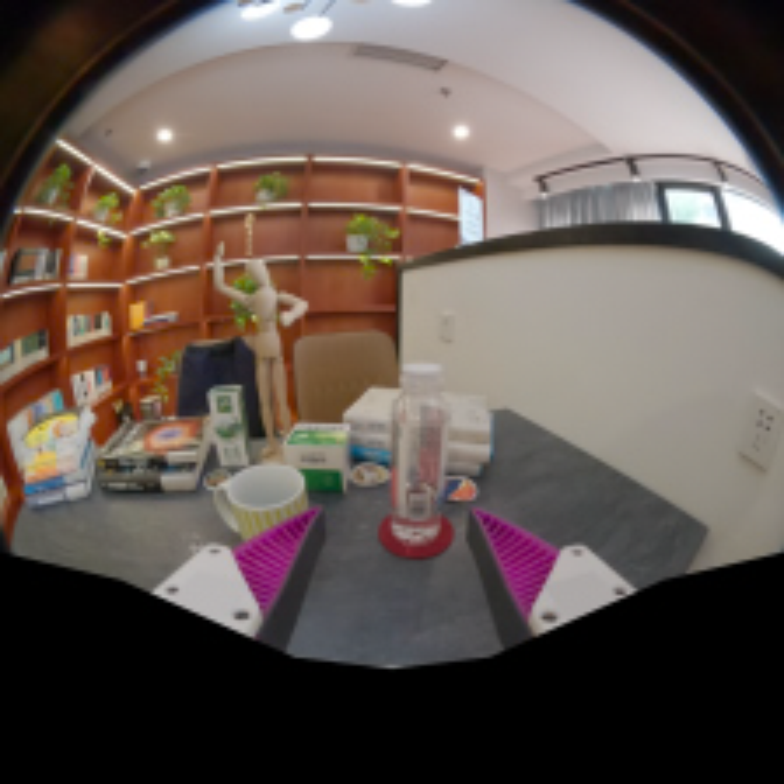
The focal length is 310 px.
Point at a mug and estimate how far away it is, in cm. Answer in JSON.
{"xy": [253, 498], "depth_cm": 27.6}
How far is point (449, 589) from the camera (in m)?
0.241
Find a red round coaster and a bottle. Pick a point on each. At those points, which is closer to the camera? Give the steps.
Red round coaster: at (446, 537), depth ≈ 31.3 cm
Bottle: at (421, 414), depth ≈ 27.0 cm
Comparison: 27.0 < 31.3
Closer to the camera: bottle
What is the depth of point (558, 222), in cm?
217.5
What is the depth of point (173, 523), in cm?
29.0
